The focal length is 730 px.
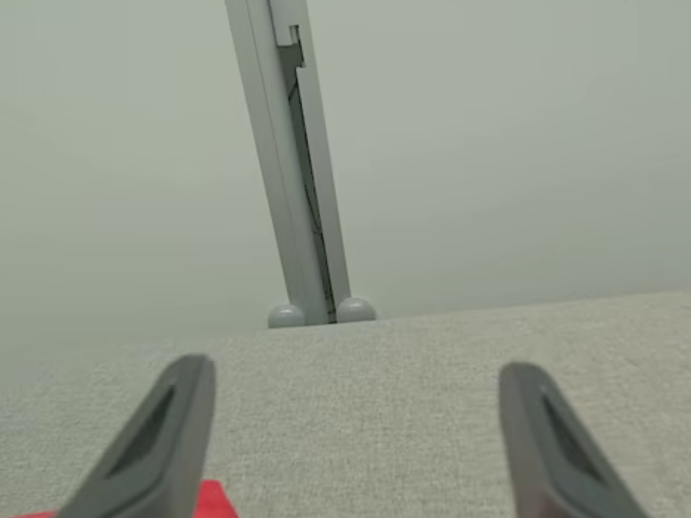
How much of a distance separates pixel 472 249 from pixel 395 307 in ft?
0.325

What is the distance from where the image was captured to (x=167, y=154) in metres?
0.699

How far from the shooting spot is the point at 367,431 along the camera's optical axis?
31.0cm

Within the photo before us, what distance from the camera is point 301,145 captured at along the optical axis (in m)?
0.695

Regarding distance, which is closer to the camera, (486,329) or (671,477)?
(671,477)

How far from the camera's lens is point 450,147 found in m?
0.668

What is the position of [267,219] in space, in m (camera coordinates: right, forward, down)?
(-0.077, 0.715, -0.037)

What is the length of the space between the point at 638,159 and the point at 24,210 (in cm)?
59.0

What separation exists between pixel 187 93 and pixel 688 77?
435 millimetres

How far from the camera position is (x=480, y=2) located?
61.7 centimetres

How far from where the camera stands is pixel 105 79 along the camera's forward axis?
676mm

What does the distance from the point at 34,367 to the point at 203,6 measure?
351mm

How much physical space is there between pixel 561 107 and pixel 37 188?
501 mm

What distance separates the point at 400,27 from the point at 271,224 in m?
0.217

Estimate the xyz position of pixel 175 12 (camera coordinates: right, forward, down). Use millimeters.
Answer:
(-146, 647, -209)

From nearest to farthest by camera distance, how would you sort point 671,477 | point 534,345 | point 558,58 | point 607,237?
point 671,477 < point 534,345 < point 558,58 < point 607,237

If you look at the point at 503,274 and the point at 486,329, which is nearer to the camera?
the point at 486,329

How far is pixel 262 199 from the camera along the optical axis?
0.708 metres

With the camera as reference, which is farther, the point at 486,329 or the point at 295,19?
the point at 295,19

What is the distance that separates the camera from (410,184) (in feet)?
2.253

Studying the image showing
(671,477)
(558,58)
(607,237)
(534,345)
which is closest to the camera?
(671,477)

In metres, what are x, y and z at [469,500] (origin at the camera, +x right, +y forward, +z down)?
(0.046, 0.259, 0.090)

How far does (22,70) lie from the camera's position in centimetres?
68.1
